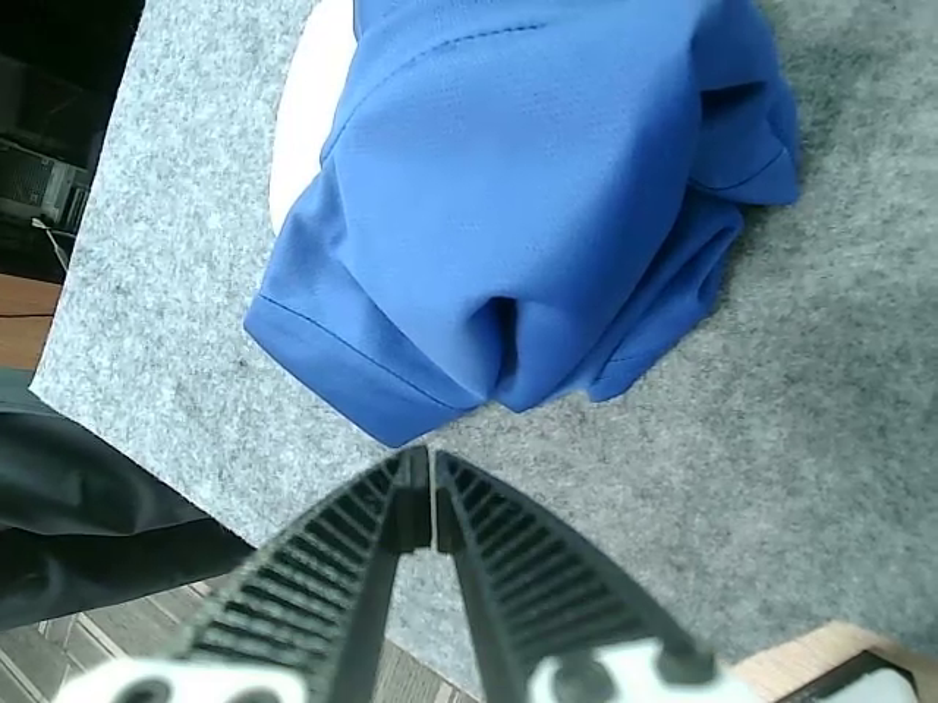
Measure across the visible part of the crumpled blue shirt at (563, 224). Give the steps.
Real size ≈ 14.8 cm
Opposite edges: (285, 224), (743, 224)
Size in pixels = 743 - 285 = 458 px
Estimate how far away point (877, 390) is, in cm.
20.4
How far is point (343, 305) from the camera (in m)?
0.22
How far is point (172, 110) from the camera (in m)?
0.37
